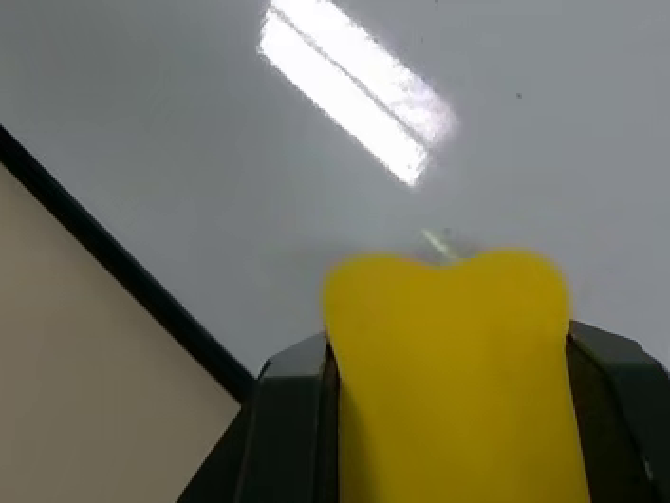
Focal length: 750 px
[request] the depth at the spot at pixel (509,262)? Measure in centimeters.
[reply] 10cm
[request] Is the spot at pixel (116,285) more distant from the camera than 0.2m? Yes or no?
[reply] no
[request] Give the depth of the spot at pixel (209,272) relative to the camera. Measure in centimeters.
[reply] 13cm
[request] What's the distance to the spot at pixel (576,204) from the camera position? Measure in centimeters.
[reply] 12cm
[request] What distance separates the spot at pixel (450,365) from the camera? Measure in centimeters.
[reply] 9cm
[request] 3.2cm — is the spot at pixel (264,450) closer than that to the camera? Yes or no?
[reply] no
